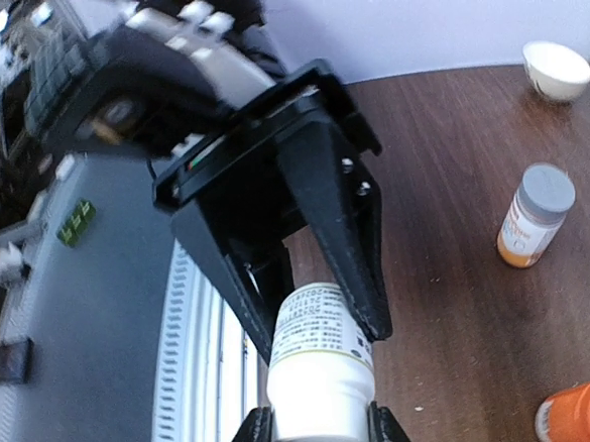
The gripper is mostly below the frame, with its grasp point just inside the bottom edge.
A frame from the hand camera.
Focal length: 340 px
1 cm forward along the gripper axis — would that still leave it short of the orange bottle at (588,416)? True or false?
true
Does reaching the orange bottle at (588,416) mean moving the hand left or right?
right
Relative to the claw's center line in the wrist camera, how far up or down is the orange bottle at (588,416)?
down by 8.1 cm
